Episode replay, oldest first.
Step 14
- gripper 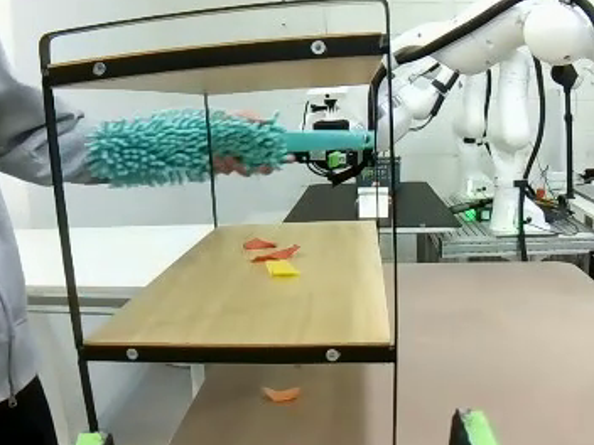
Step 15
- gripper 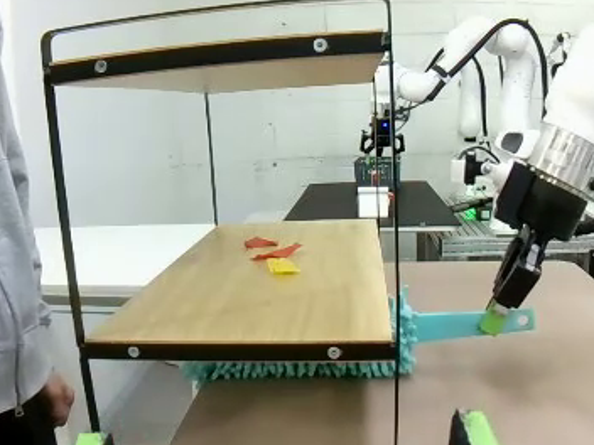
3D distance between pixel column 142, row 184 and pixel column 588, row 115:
2.826 metres
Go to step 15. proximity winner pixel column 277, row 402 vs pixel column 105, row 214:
Pixel column 277, row 402
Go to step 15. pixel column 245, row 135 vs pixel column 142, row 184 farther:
Pixel column 245, row 135
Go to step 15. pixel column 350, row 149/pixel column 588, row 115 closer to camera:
Pixel column 588, row 115
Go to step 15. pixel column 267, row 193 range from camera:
3.816 metres
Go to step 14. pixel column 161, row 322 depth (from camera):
0.400 metres
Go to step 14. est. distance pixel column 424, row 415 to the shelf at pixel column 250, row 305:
0.249 metres
